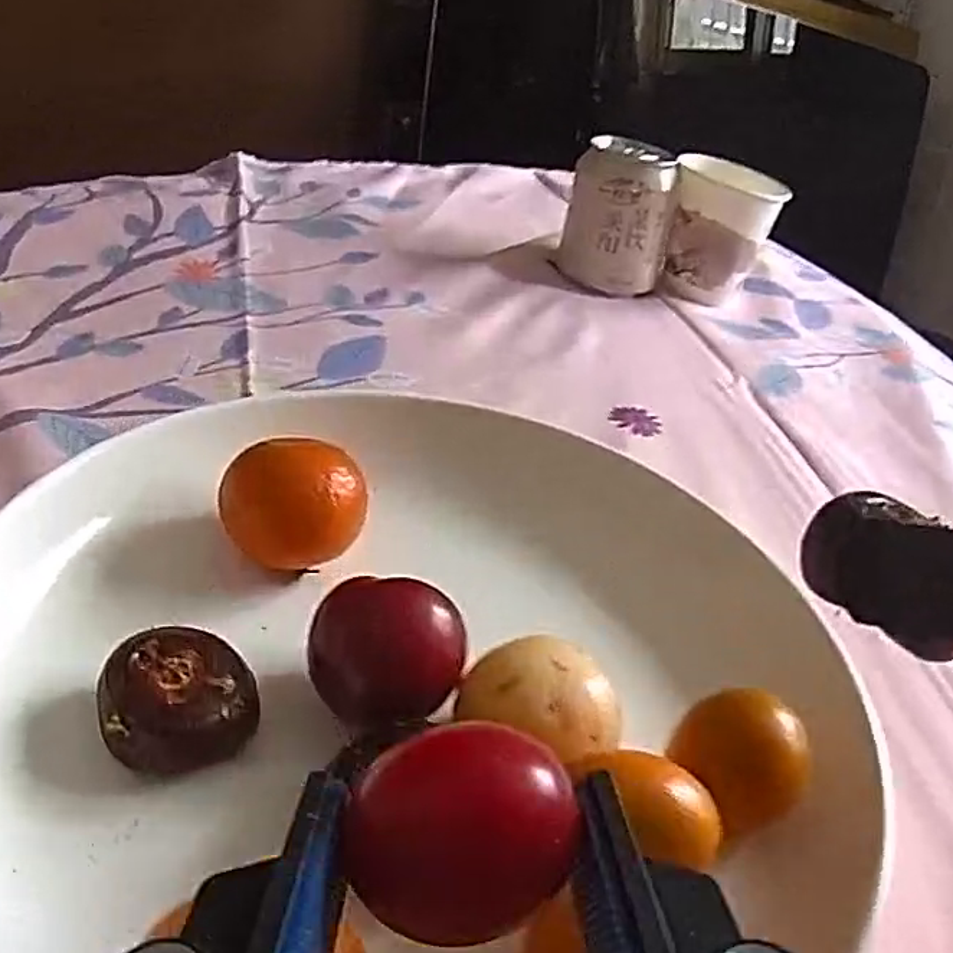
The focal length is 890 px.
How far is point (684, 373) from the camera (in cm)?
45.2
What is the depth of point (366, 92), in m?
1.10
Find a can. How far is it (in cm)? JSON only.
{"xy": [624, 183], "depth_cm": 47.8}
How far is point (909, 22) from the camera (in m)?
1.34
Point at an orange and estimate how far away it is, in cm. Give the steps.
Pixel: (295, 495)
Edge pixels: (218, 504), (366, 504)
Size in pixels = 366 − 218 = 148 px
Actual size ≈ 4.5 cm
Distance from the camera = focal length × actual size ÷ size in pixels = 890 × 4.5 ÷ 148 = 27.1 cm
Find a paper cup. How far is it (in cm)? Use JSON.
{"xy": [727, 209], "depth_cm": 49.2}
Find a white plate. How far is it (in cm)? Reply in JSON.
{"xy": [39, 852], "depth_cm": 18.8}
